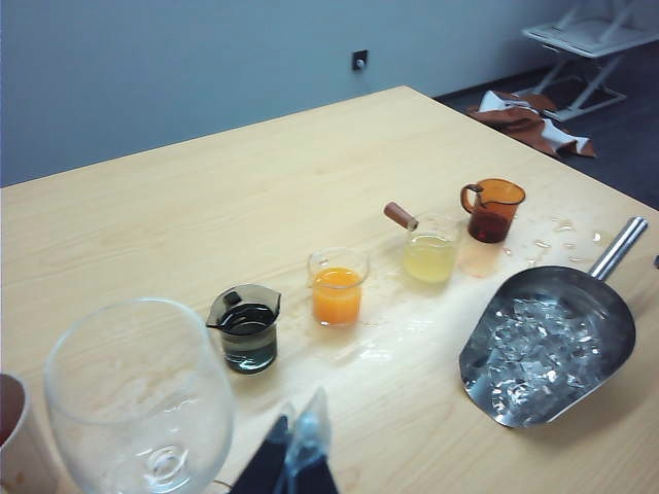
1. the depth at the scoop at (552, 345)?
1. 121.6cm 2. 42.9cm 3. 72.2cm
2.
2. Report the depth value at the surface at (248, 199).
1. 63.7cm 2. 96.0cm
1.
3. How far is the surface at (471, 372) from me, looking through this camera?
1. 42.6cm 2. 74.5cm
1.
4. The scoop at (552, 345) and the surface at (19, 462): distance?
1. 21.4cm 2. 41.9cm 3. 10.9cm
2.
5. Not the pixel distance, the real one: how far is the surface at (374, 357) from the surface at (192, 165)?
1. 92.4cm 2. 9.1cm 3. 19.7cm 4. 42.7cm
4.
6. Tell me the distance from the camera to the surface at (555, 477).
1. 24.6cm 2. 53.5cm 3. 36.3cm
3.
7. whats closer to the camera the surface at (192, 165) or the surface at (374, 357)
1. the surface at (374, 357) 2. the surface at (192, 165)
1.
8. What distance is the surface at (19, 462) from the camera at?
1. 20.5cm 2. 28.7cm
2.
